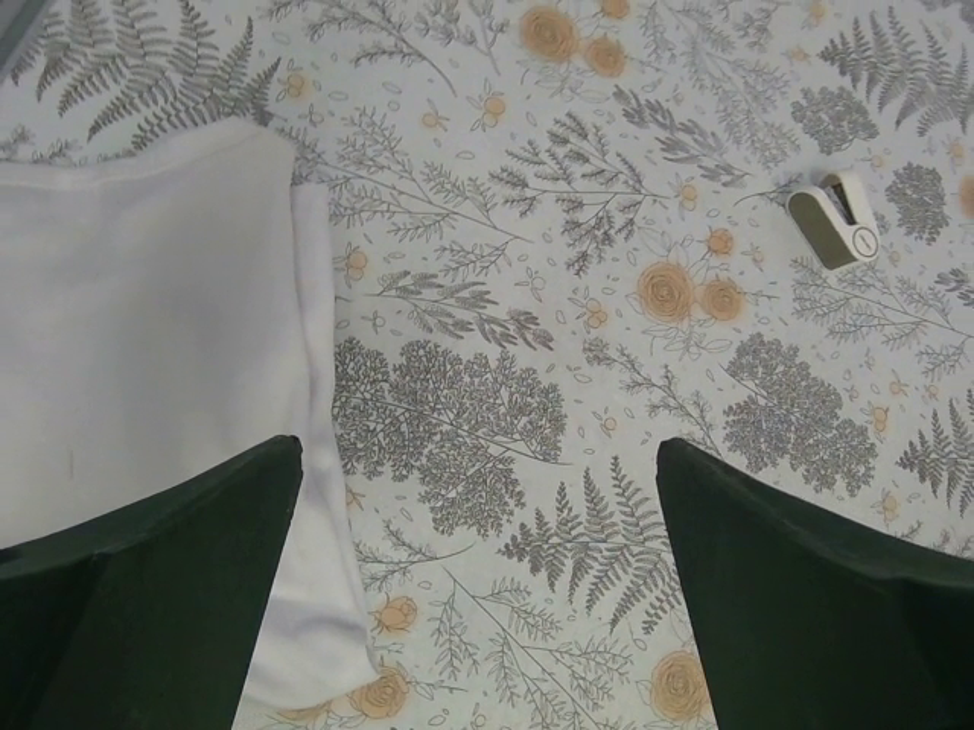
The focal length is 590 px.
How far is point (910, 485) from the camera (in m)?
0.40
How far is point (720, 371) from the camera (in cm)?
37.7
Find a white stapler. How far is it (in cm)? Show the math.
Pixel: (833, 216)
Endpoints: (819, 184), (857, 260)
Apparent size = sqrt((857 - 819)^2 + (260 - 184)^2) = 85 px
Physical size ≈ 5.5 cm
Depth = focal length * physical size / apparent size = 590 * 5.5 / 85 = 38.2 cm
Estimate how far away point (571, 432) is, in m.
0.35
